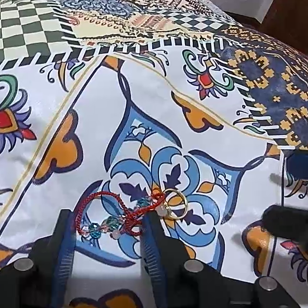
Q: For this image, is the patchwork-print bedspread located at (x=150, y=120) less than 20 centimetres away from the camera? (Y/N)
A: Y
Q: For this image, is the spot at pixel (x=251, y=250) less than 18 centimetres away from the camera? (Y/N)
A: Y
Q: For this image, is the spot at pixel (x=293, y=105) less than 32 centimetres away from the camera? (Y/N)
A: Y
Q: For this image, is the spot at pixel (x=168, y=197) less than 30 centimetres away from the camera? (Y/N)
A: Y
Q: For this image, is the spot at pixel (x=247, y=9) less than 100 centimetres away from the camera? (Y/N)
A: N
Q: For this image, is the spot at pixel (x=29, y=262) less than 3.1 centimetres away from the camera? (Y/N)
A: N
